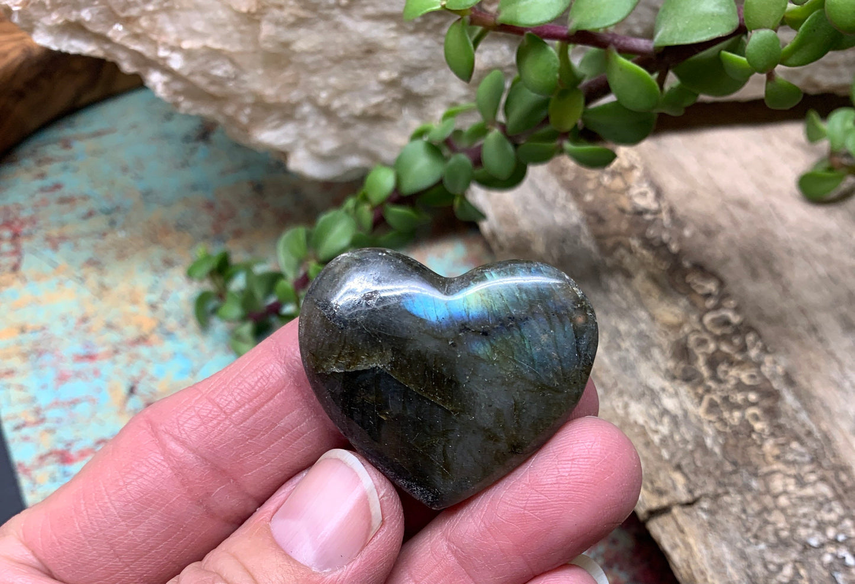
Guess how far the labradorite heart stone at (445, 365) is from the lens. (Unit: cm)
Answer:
about 13.1 cm
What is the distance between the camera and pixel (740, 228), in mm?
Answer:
about 187 mm
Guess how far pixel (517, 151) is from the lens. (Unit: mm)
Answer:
about 167 mm
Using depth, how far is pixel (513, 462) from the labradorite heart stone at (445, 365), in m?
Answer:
about 0.018 m
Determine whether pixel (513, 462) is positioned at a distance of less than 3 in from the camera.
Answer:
no
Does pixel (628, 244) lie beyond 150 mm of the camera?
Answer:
yes
